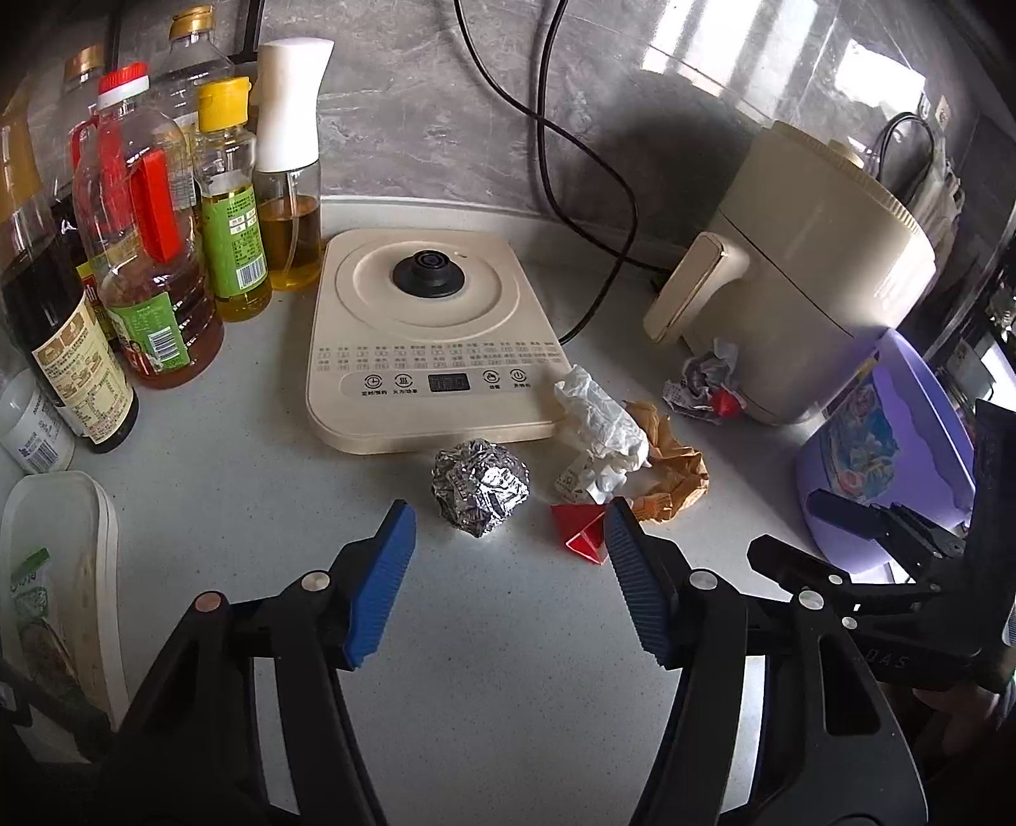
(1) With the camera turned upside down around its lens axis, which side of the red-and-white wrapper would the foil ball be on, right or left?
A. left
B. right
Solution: B
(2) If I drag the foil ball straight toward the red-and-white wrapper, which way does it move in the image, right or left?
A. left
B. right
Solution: B
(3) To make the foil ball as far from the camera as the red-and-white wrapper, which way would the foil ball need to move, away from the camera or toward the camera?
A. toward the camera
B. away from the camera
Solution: B
